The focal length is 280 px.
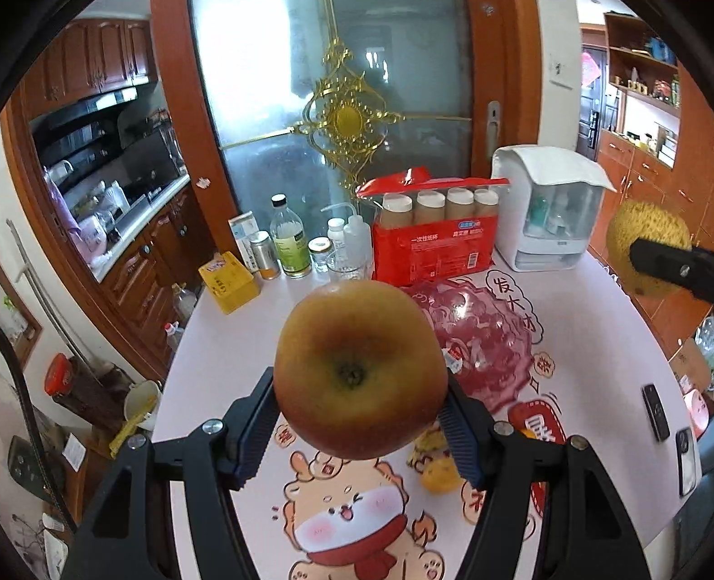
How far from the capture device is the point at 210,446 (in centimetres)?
6.3

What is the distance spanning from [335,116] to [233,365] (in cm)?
56.4

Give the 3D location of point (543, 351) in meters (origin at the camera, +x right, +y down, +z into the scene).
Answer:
(0.362, 0.115, 0.441)

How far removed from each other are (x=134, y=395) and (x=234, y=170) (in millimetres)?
1254

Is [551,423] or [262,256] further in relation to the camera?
[262,256]

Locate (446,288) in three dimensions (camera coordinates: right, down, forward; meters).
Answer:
(0.169, -0.004, 0.505)

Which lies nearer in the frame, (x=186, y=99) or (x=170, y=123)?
(x=186, y=99)

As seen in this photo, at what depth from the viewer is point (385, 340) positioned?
0.08 m

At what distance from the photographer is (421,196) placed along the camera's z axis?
19.47 inches

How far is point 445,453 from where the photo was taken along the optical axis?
0.34 meters

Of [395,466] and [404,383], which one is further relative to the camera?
[395,466]

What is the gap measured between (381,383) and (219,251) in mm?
745

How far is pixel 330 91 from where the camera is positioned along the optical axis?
488 millimetres

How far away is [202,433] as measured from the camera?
0.221ft

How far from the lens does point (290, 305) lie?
1.962 feet

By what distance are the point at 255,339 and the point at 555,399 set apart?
58.6 cm

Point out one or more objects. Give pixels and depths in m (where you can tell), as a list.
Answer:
- remote (655, 412)
- yellow box (229, 282): 0.607 m
- phone (686, 461)
- pink glass bowl (487, 339)
- red-yellow apple (359, 370): 0.082 m
- white dispenser box (549, 222): 0.513 m

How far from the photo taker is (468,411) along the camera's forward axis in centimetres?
8.1
